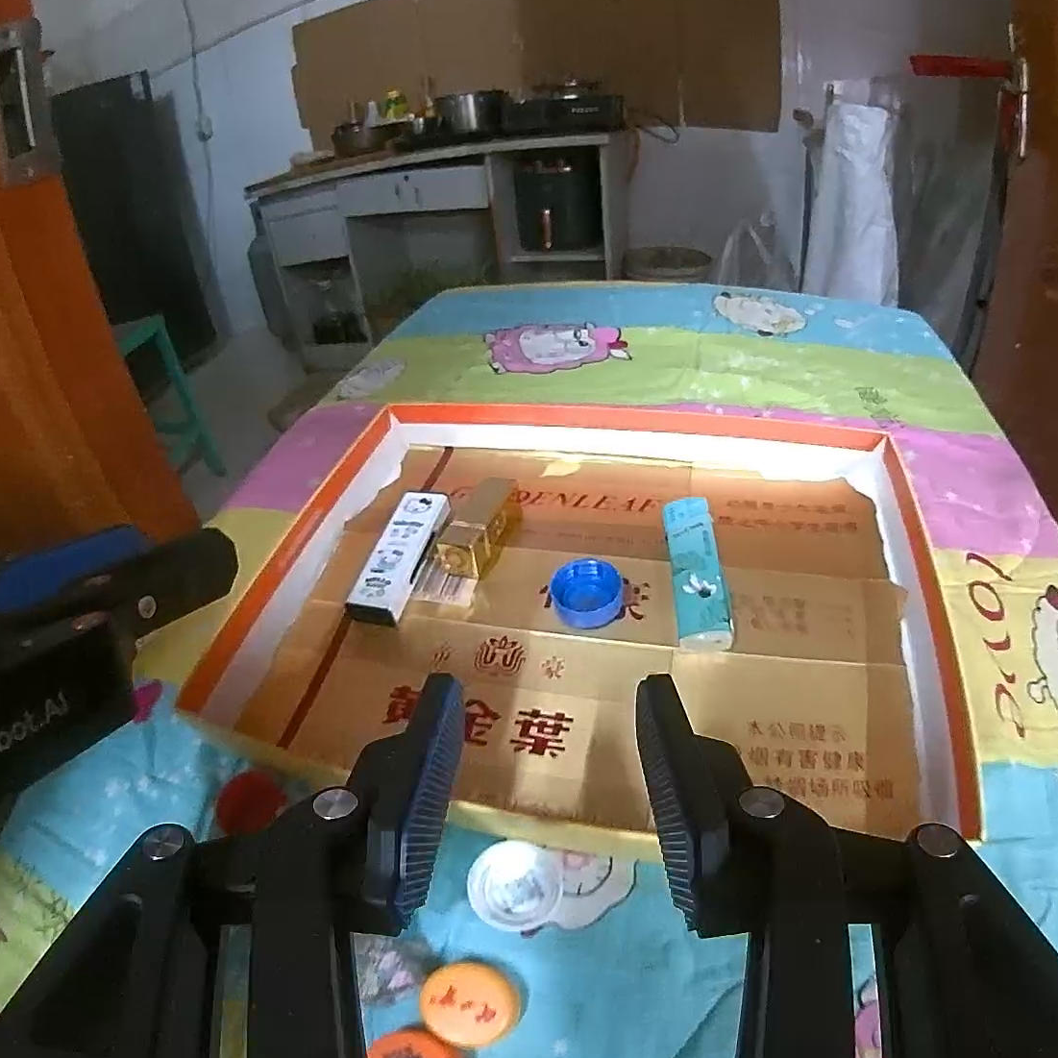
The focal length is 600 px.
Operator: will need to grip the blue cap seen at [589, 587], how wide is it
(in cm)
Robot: Best guess: 3cm.
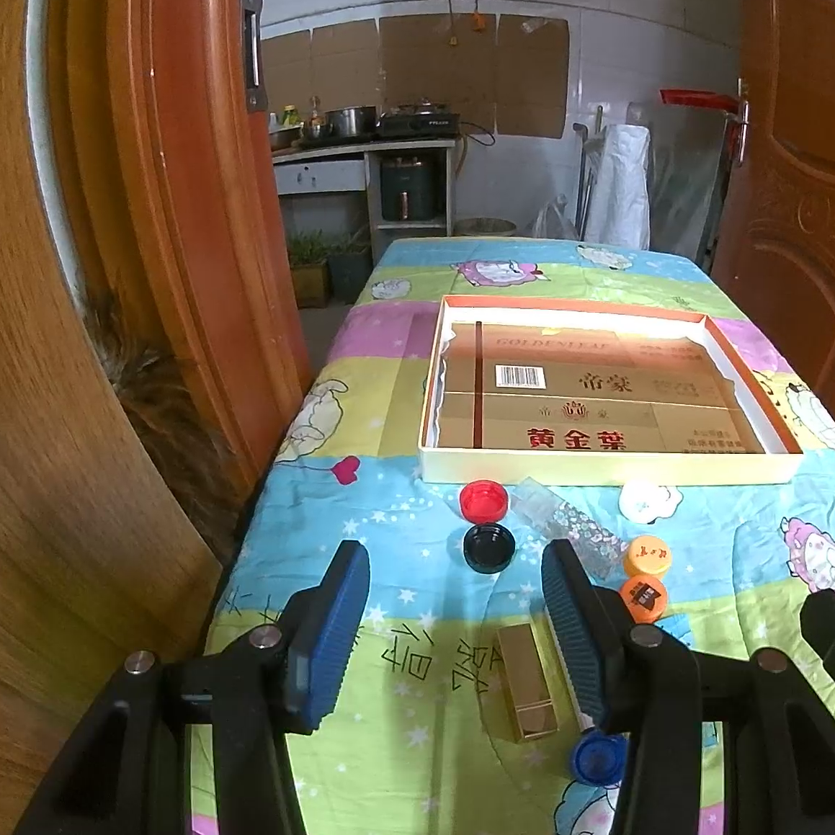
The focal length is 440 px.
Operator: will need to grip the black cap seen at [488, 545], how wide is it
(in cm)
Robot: Best guess: 3cm.
